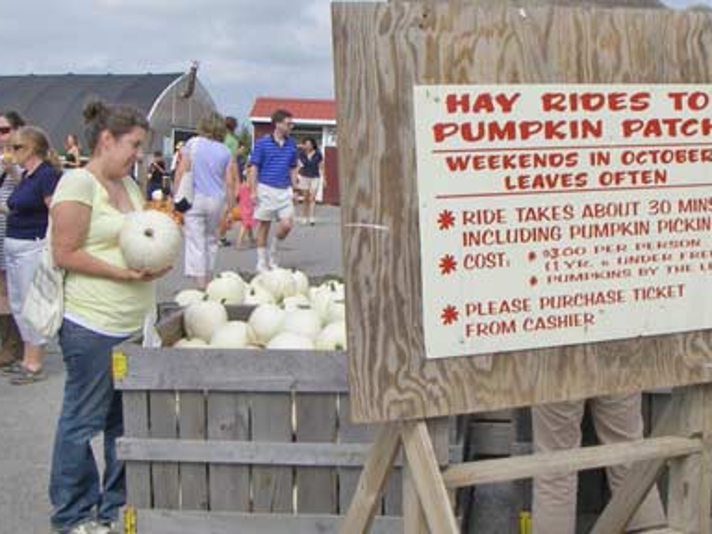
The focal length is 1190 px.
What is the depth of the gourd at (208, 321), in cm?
617.2
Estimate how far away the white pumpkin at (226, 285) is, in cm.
691.0
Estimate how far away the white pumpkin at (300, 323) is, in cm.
597.7
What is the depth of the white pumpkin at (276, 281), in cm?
714.1
